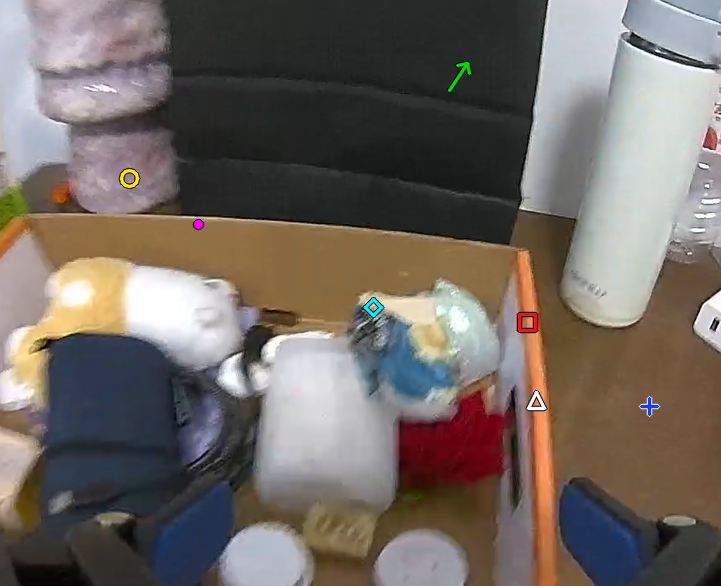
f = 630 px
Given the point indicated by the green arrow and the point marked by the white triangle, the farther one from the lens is the point indicated by the green arrow.
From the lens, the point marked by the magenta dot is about thirty-seven centimetres away.
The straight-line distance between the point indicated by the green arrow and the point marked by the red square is seventeen centimetres.
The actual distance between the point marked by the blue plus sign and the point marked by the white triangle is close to fourteen centimetres.
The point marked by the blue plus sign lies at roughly thirty-five centimetres from the camera.
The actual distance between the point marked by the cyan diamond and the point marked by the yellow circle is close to twenty-nine centimetres.
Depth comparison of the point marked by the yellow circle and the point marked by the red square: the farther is the point marked by the yellow circle.
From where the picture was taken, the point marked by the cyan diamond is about thirty centimetres away.
